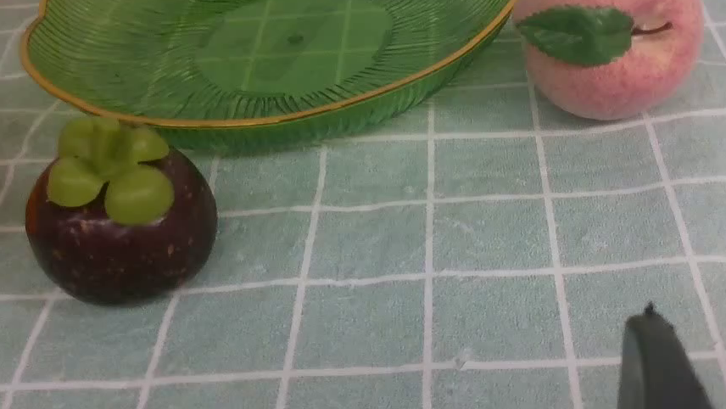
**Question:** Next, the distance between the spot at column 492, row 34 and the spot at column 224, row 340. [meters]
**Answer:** 0.174 meters.

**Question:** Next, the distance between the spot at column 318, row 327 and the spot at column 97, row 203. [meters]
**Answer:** 0.086 meters.

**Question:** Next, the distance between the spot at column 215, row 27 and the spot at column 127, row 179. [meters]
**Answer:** 0.198 meters.

